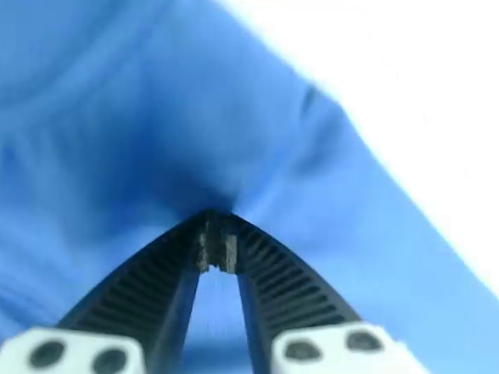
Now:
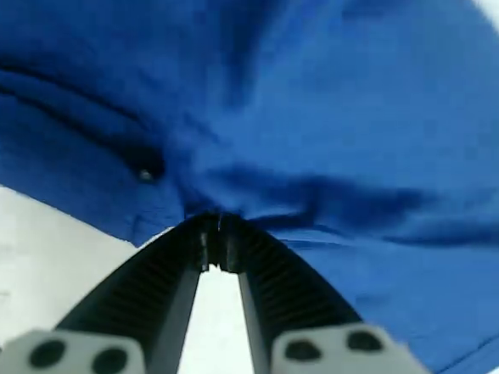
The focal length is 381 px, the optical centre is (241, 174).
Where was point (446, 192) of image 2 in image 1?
out of view
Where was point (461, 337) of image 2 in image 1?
out of view
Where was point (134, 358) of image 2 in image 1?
on the gripper
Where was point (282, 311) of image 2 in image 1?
on the gripper
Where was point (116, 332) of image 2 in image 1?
on the gripper
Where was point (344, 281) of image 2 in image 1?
out of view
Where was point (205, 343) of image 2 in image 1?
out of view
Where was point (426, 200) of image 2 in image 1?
out of view
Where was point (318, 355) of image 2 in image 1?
on the gripper
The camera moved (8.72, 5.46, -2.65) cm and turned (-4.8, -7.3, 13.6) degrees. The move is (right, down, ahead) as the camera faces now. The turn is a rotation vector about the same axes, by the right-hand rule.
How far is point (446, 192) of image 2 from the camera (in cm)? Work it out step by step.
Same point in image 1: out of view, so can't triangulate
Depth by eye: about 18.8 cm
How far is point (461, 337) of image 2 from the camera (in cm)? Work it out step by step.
Same point in image 1: out of view, so can't triangulate
Depth by eye: about 23.1 cm
